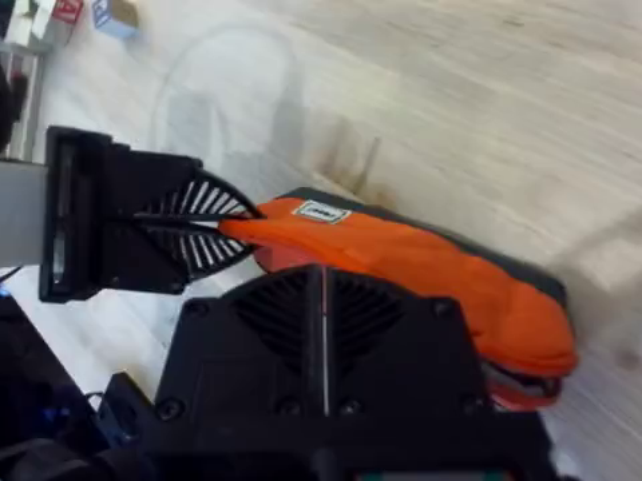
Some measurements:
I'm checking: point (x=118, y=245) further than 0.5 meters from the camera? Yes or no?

no

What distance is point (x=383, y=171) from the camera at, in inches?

about 13.8 inches

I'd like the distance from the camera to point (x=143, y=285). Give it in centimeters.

about 29.2 centimeters

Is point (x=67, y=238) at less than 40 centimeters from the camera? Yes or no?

yes

